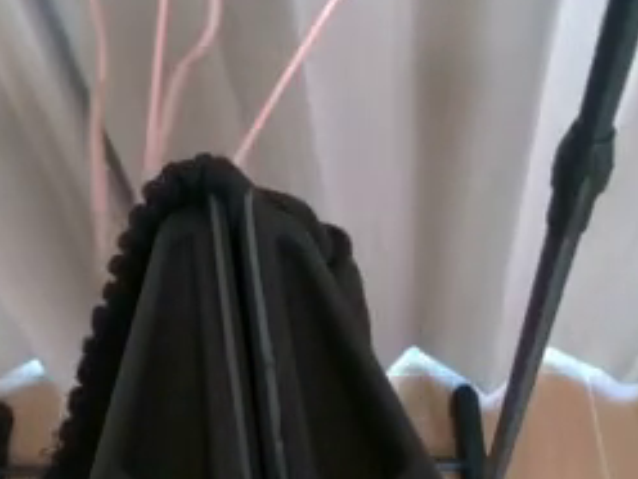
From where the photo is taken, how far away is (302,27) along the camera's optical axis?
69.4 cm

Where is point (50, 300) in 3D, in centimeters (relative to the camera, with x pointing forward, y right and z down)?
(107.3, -35.6, 8.0)

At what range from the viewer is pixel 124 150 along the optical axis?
0.809 meters

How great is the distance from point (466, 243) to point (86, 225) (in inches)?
17.60

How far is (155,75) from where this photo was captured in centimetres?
72.9

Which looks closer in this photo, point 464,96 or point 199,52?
point 199,52

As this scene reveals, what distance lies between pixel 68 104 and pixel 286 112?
202 millimetres

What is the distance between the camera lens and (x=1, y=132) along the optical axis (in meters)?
0.838

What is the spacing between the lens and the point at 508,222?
36.78 inches

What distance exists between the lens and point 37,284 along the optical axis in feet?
3.378

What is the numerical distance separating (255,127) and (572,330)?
65.5 cm

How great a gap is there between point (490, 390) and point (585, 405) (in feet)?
0.457

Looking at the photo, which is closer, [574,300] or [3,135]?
[3,135]

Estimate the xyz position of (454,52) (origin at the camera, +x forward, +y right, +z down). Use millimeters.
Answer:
(793, 118, -168)

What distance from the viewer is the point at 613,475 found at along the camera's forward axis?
4.121 ft

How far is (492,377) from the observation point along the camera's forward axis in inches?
49.60

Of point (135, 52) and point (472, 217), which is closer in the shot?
point (135, 52)

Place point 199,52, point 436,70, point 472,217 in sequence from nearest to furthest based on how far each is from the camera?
point 199,52 < point 436,70 < point 472,217

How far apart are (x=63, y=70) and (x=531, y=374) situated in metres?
0.493

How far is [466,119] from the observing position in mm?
852

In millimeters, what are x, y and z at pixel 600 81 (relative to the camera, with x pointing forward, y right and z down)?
(489, 150, -85)

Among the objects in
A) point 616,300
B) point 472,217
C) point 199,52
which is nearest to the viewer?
point 199,52
